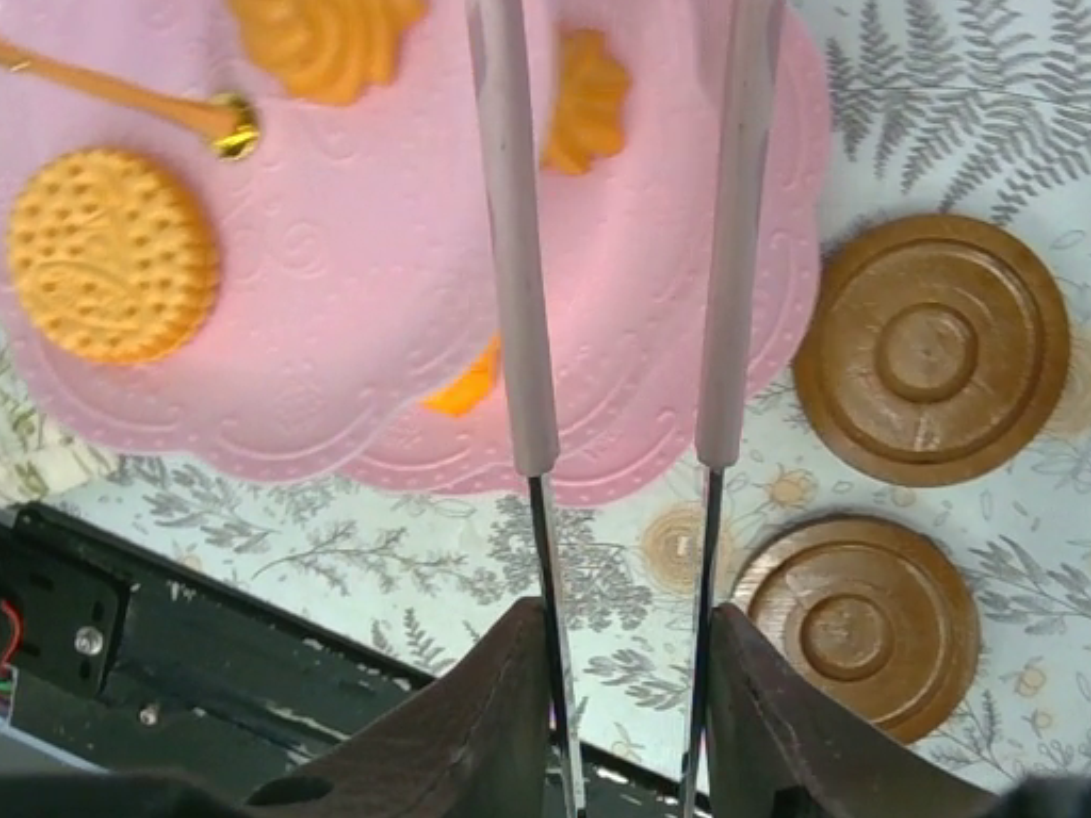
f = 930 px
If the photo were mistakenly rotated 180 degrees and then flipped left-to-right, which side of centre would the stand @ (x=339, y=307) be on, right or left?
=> left
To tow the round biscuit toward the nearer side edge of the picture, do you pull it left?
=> yes
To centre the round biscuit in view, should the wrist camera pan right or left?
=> left
